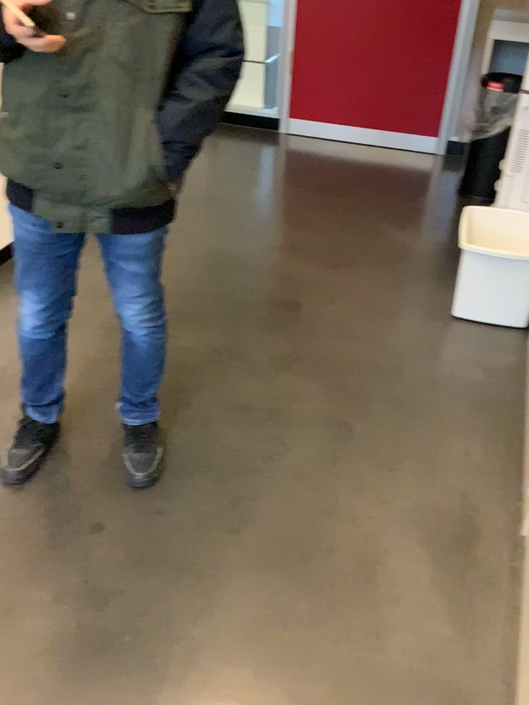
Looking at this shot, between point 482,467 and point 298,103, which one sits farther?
point 298,103

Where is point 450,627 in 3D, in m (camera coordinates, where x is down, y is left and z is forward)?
(0.62, -0.42, 1.71)

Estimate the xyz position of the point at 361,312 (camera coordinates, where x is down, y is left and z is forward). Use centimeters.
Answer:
(-15, -37, 289)

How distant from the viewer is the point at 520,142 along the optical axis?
3.02 m

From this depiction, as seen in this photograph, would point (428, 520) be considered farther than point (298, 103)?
No

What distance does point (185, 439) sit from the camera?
2226 millimetres

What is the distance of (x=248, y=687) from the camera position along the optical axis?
1570mm

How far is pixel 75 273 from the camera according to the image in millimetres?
2799

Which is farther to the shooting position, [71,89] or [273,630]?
[273,630]

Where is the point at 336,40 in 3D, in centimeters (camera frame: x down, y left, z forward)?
(-184, -43, 434)

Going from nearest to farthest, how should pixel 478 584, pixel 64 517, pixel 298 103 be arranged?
1. pixel 478 584
2. pixel 64 517
3. pixel 298 103

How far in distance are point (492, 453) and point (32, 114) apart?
156cm

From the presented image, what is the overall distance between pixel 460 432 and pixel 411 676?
87 cm

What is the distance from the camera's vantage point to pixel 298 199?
12.6 feet

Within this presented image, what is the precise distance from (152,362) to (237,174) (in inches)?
90.1

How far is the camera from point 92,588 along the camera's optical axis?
1758 millimetres

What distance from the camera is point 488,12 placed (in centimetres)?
406

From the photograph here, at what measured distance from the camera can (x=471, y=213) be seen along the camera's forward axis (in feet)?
9.86

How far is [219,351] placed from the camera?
2617mm

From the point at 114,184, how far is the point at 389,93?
3305 mm

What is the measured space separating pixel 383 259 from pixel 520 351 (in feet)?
2.65

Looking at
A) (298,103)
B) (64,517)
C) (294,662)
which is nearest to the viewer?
(294,662)

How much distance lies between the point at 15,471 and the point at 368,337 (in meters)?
1.32
